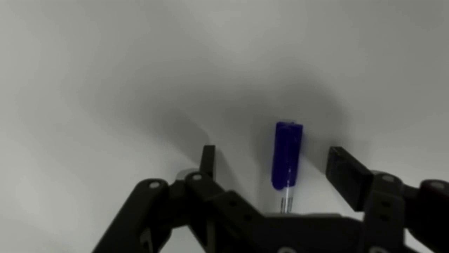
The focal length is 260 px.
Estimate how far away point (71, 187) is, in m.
0.182
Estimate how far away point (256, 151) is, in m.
0.168
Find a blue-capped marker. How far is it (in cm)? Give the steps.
Position in the image: (289, 130)
Edge pixels: (272, 166), (297, 168)
Apparent size = sqrt((297 - 272)**2 + (168 - 166)**2) = 25 px
True size ~ 1.5 cm
Distance from the camera = focal length * true size / apparent size = 260 * 1.5 / 25 = 15.6 cm
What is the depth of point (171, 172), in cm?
17.5
